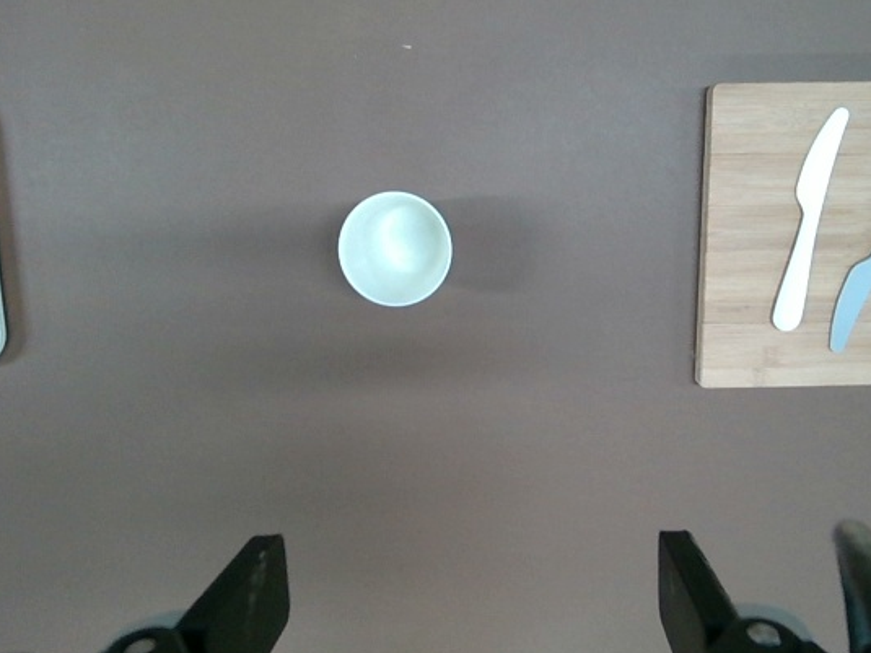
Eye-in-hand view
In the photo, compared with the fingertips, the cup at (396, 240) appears higher.
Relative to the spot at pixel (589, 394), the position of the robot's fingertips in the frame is lower.
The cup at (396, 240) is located 35.8 centimetres from the end effector's fingertips.
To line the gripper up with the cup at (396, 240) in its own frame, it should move 7.8 centimetres to the left and 7.7 centimetres up.
